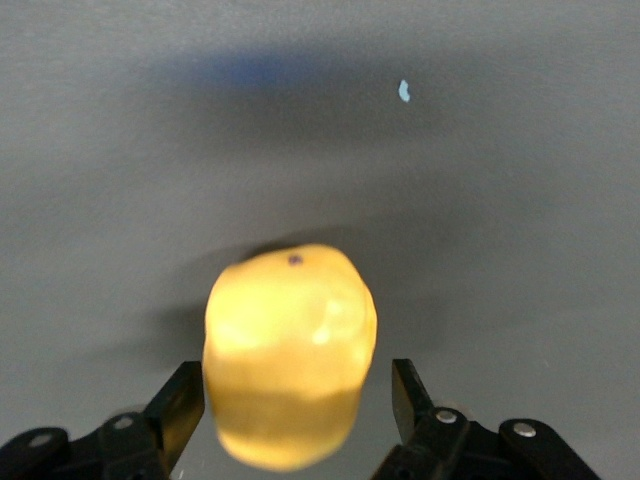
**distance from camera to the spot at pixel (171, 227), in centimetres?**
Roughly 14.4 cm.

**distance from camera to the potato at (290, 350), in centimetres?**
Roughly 11.3 cm.

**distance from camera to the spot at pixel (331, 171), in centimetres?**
Roughly 14.2 cm.

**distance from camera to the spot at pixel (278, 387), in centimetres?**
Roughly 11.6 cm.

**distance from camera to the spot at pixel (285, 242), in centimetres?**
Roughly 15.2 cm.

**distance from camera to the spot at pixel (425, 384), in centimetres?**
Roughly 20.0 cm.

